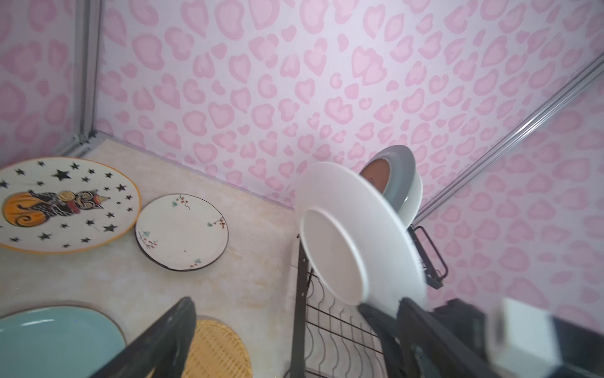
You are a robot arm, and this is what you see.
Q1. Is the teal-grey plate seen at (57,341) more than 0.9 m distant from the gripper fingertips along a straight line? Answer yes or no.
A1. no

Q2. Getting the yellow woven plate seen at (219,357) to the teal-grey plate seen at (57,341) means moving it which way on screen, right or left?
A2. left

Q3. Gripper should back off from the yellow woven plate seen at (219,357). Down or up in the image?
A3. up

